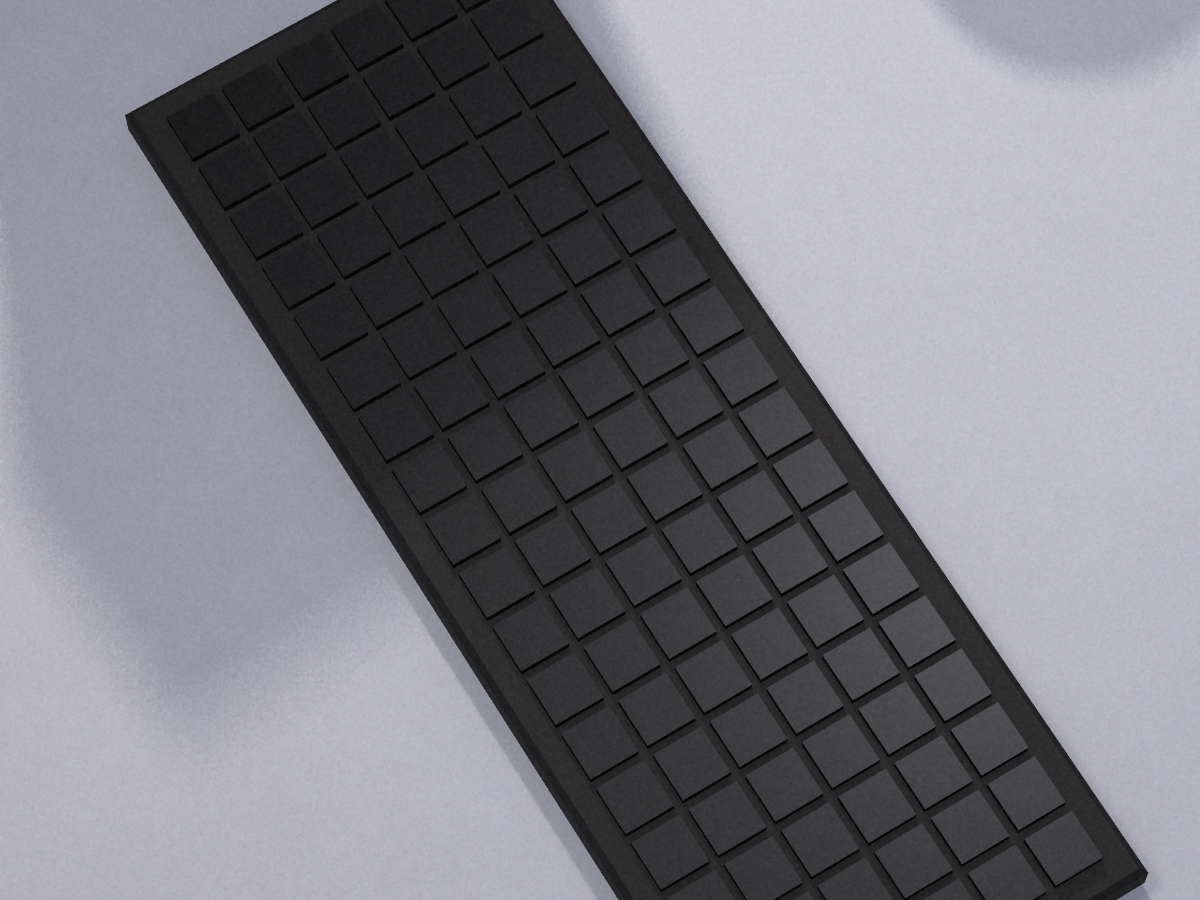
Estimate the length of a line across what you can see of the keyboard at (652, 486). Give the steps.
Actual span: about 13.1 cm
Edges: (446, 627), (810, 379)
Apparent span = sqrt((810 - 446)^2 + (627 - 379)^2) = 440 px
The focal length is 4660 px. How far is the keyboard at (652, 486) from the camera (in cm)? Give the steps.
Depth = focal length * actual span / apparent span = 4660 * 13.1 / 440 = 138.7 cm
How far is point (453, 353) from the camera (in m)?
1.37
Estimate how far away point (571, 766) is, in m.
1.32
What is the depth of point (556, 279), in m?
1.38
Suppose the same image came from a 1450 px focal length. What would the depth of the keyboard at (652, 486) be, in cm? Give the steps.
Depth = focal length * actual span / apparent span = 1450 * 13.1 / 440 = 43.2 cm
